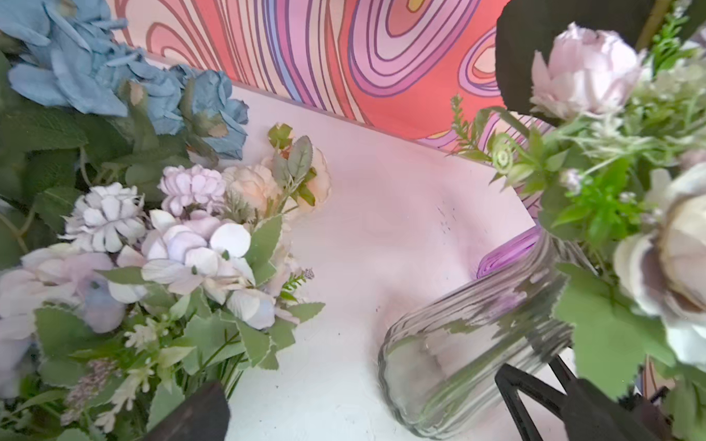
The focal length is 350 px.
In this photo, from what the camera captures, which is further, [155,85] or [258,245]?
[155,85]

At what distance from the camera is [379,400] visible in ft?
1.035

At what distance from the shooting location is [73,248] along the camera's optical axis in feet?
0.720

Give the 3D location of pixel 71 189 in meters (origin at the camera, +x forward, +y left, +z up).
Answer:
(0.241, 0.173, 0.019)

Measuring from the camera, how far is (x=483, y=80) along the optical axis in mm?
618

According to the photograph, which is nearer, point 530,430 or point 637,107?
point 637,107

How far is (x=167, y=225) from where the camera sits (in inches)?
8.23

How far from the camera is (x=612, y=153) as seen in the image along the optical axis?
123 millimetres

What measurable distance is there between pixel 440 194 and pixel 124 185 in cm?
44.7

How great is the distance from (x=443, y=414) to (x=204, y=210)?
22.6 cm

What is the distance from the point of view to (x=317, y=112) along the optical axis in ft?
1.848

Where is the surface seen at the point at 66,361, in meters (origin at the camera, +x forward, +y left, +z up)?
(0.189, 0.135, -0.063)

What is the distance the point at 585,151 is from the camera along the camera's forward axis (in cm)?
12.7

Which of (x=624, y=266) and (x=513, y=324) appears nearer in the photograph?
(x=624, y=266)

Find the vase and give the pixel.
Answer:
(465, 345)

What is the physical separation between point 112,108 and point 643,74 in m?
0.298

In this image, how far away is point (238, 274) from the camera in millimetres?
205

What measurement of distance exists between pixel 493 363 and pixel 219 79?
31.1 centimetres
